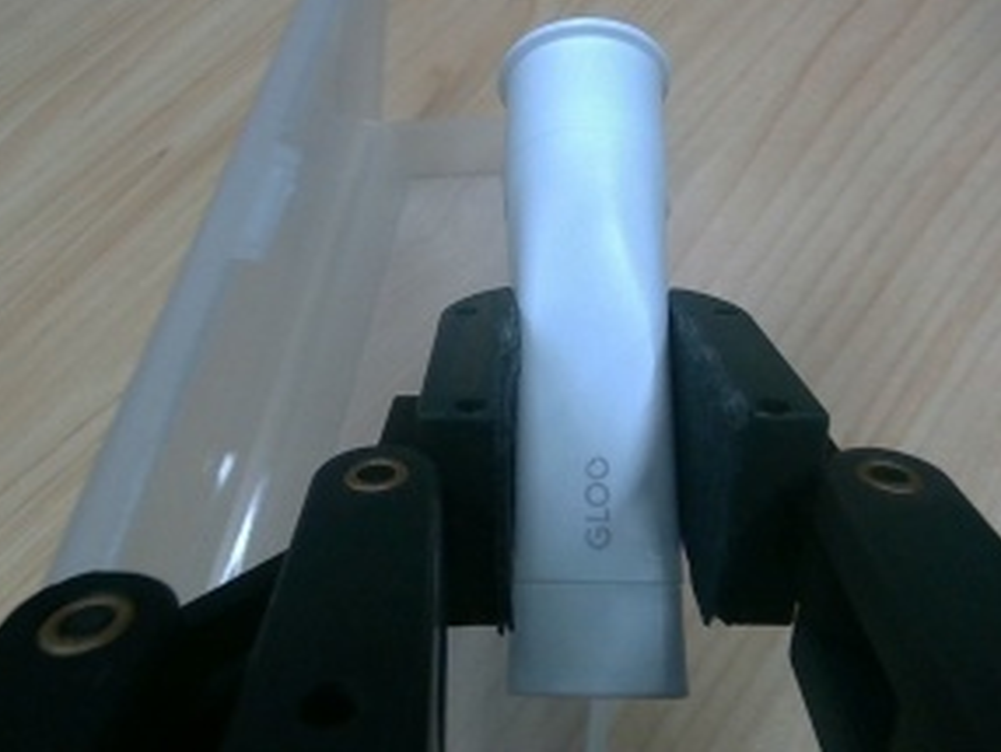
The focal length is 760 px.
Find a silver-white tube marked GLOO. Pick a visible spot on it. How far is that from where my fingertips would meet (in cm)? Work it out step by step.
Where the fingertips would meet: at (587, 376), depth ≈ 11.2 cm
Silver-white tube marked GLOO: at (589, 348), depth ≈ 8.8 cm
Ahead = object depth - fingertip depth = 8.8 - 11.2 = -2.4 cm
Right of the fingertips ≈ -0.2 cm
Down from the fingertips ≈ -0.5 cm
Distance = √(ahead² + right² + down²) = √((-2.4)² + (-0.2)² + (-0.5)²) = 2.5 cm
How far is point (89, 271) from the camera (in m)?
0.224
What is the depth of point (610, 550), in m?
0.081
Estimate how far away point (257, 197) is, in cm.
10.3
